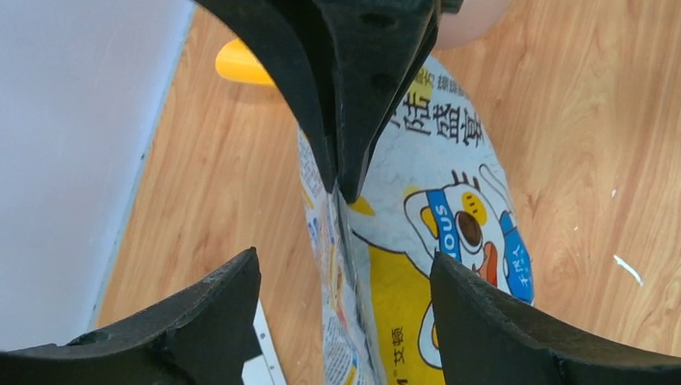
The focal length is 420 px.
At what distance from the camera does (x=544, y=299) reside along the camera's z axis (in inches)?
15.21

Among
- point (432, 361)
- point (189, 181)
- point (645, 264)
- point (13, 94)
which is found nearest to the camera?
point (432, 361)

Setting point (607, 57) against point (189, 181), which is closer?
point (607, 57)

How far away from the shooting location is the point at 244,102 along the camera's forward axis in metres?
0.551

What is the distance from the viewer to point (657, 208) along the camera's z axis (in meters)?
0.367

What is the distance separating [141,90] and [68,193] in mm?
168

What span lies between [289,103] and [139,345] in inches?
3.49

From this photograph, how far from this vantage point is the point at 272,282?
1.606 feet

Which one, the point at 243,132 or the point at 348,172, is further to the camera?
the point at 243,132

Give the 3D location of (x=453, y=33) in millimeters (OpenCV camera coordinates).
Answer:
(120, -169, 446)

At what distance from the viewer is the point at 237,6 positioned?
8.9 cm

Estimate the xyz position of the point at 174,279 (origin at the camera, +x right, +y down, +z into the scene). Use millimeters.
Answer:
(-216, 114, 540)

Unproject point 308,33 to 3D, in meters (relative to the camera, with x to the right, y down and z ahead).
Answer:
(-0.008, -0.039, 0.104)

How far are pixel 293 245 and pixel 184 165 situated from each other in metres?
0.201

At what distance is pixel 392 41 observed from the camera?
92 millimetres

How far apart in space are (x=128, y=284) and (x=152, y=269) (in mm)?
45

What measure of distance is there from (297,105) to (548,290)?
351 mm

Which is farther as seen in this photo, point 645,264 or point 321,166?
point 645,264

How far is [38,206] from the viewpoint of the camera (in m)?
0.499

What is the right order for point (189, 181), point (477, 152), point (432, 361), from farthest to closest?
1. point (189, 181)
2. point (477, 152)
3. point (432, 361)

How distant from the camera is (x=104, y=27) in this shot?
52.4 centimetres

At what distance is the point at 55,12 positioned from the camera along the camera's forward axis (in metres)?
0.473

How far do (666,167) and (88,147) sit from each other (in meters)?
0.643
